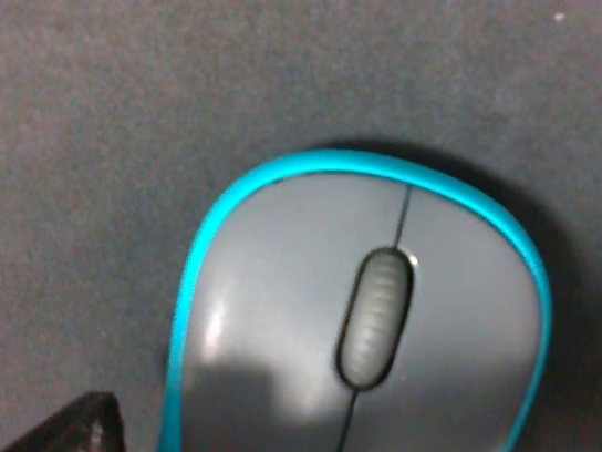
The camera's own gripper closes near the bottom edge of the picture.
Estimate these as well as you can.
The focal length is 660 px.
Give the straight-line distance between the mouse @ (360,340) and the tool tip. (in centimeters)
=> 3.2
